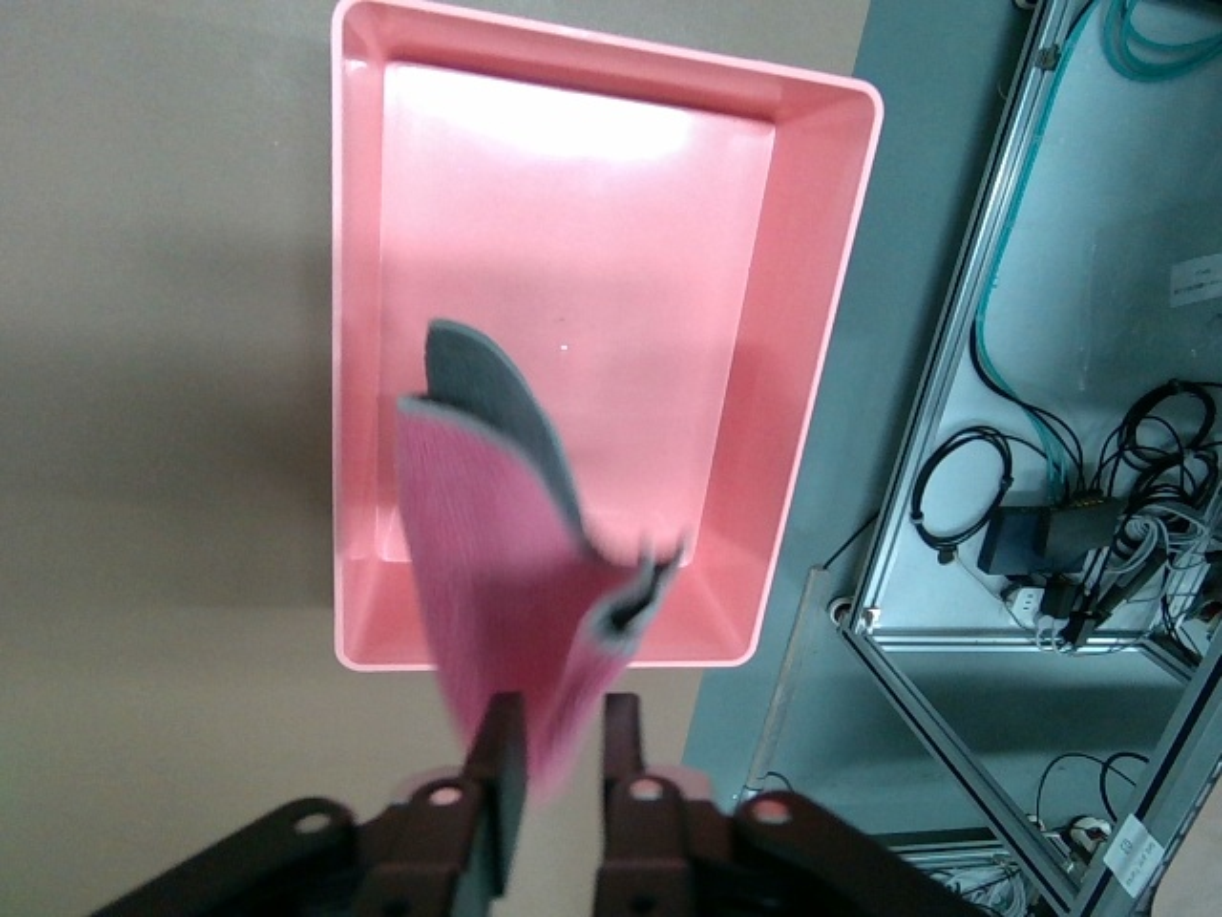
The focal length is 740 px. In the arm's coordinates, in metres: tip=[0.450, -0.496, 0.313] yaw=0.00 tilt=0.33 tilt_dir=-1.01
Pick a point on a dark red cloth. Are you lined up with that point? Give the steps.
Dark red cloth: at (508, 572)
Going straight down, the gripper lands at: (537, 572)
Offset right in the image ≈ -0.008 m
Offset up in the image ≈ -0.001 m
Image right, in the arm's axes = (cos(yaw), sin(yaw)) = (cos(0.00), sin(0.00)) = (1.000, 0.000)
Image up, in the arm's axes = (-sin(yaw), cos(yaw)) = (0.000, 1.000)
Move = offset right · image right + offset up · image up = -0.008 · (1.000, 0.000) + (-0.001) · (0.000, 1.000) = (-0.008, -0.001) m
Target = tip + move = (0.450, -0.496) + (-0.008, -0.001) = (0.442, -0.497) m
Length of the move = √((-0.008)² + (-0.001)²) = 0.008 m
Lined up (within 0.02 m)? 0.008 < 0.02, so yes
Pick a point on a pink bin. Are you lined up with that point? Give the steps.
Pink bin: at (802, 344)
Going straight down, the gripper lands at: (537, 572)
Offset right in the image ≈ 0.160 m
Offset up in the image ≈ 0.023 m
Image right, in the arm's axes = (cos(yaw), sin(yaw)) = (cos(0.00), sin(0.00)) = (1.000, 0.000)
Image up, in the arm's axes = (-sin(yaw), cos(yaw)) = (0.000, 1.000)
Move = offset right · image right + offset up · image up = 0.160 · (1.000, 0.000) + 0.023 · (0.000, 1.000) = (0.160, 0.023) m
Target = tip + move = (0.450, -0.496) + (0.160, 0.023) = (0.610, -0.473) m
Length of the move = √(0.160² + 0.023²) = 0.162 m
Lined up (within 0.02 m)? 0.162 ≥ 0.02, so no
